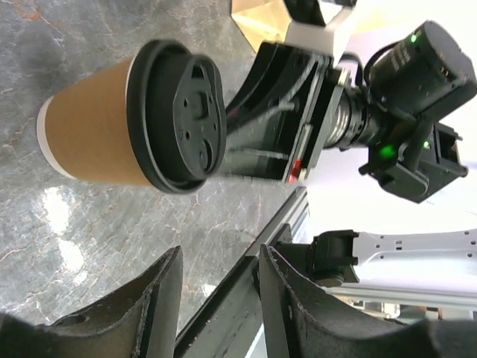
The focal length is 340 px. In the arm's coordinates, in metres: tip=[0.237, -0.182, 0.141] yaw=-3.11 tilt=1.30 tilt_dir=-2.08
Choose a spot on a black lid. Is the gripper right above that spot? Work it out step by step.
Black lid: pixel (177, 117)
Where the gripper would land: (28, 251)
Error right in the image ≈ 0.001 m
Error up in the image ≈ 0.066 m
Image right, in the arm's axes = (cos(yaw), sin(yaw)) = (cos(-3.11), sin(-3.11)) = (-1.000, -0.032)
Image up, in the arm's axes = (-sin(yaw), cos(yaw)) = (0.032, -1.000)
Move = error right × image right + error up × image up = 0.001 × (-1.000, -0.032) + 0.066 × (0.032, -1.000) = (0.001, -0.066) m
Target = tip + move = (0.237, -0.182) + (0.001, -0.066) = (0.238, -0.248) m
Length of the move = √(0.001² + (-0.066)²) = 0.066 m
Lined up (within 0.02 m)? 0.066 ≥ 0.02, so no
